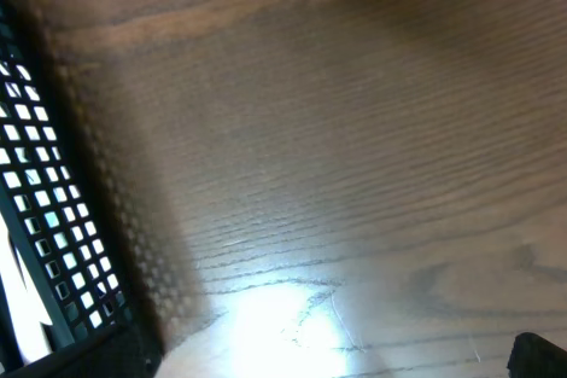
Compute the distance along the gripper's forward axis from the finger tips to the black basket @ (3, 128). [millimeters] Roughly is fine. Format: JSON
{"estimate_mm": 123}
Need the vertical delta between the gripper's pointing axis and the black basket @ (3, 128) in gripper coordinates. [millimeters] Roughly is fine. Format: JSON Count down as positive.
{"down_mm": -30}
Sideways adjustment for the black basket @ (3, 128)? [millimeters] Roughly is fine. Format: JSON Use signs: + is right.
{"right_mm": -162}
